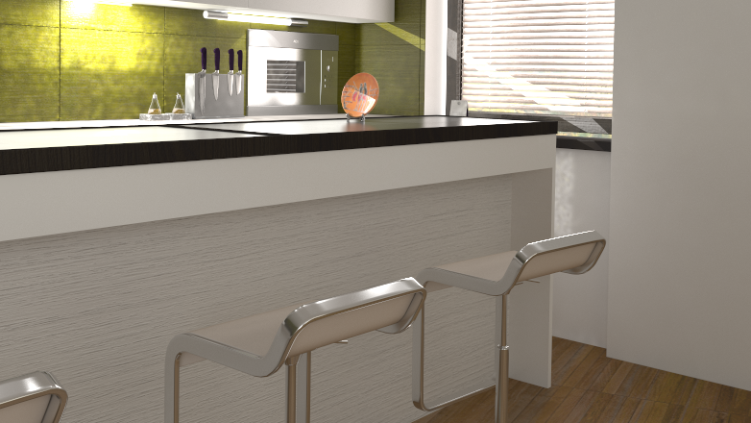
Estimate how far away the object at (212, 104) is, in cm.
427.3
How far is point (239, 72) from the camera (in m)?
4.325
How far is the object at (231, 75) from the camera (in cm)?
429.3
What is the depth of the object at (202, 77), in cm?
416.1
